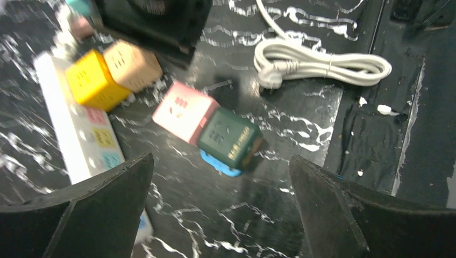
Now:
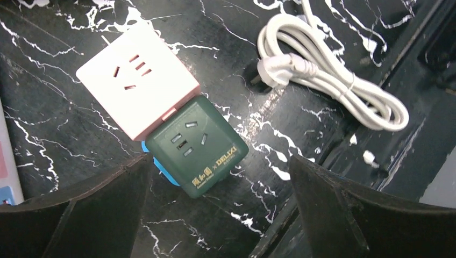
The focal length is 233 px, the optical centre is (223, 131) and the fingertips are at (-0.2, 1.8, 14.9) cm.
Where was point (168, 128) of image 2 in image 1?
[206, 131]
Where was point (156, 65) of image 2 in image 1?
[188, 98]
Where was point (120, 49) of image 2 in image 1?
[169, 98]
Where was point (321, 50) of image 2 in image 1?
[296, 50]
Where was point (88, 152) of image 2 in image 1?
[174, 174]
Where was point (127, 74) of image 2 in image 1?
[176, 109]
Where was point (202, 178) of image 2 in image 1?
[233, 152]
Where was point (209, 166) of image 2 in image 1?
[235, 142]
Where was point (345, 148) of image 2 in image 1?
[357, 110]
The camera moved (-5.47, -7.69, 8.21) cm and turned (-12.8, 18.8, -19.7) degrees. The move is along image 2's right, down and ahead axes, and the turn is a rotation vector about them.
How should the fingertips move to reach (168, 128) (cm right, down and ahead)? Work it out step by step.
Same point in image 1: (206, 131)
Lens distortion: small
Without the rotation = (206, 131) rotated by (12.8, -18.8, 19.7) degrees = (135, 56)
Disparity in y = 56 - 128 = -72 px
Pixels from centre = 56 - 131 = -75 px
Depth = (focal length * move down - pixels from centre * move ahead) / disparity = (233 * (-7.69) - (-75) * 8.21) / (-72) = (-1791.77 - (-615.75)) / (-72) = -1176.02 / (-72) = 16.3 cm
Right of the camera = (x - centre x) * depth / focal length = (168 - 223) * 16.3 / 233 = -3.8 cm
Down from the camera = (y - centre y) * depth / focal length = (128 - 131) * 16.3 / 233 = -0.2 cm
Offset = (right, down, depth) - fingertips = (-3.8, -0.2, 16.3) - (-0.2, 1.8, 14.9) = (-3.6, -2.0, 1.4) cm
If I closed now, would that point be between the fingertips? no
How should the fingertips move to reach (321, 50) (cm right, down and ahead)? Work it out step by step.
Same point in image 1: (296, 50)
Lens distortion: small
Without the rotation = (296, 50) rotated by (12.8, -18.8, 19.7) degrees = (254, 13)
Disparity in x = 254 - 321 = -67 px
Pixels from centre = 254 - 223 = 31 px
Depth = (focal length * move right - pixels from centre * move ahead) / disparity = (233 * (-5.47) - 31 * 8.21) / (-67) = (-1274.51 - 254.51) / (-67) = -1529.02 / (-67) = 22.8 cm
Right of the camera = (x - centre x) * depth / focal length = (321 - 223) * 22.8 / 233 = 9.6 cm
Down from the camera = (y - centre y) * depth / focal length = (50 - 131) * 22.8 / 233 = -7.9 cm
Offset = (right, down, depth) - fingertips = (9.6, -7.9, 22.8) - (-0.2, 1.8, 14.9) = (9.8, -9.7, 7.9) cm
If I closed now, would that point be between the fingertips? no
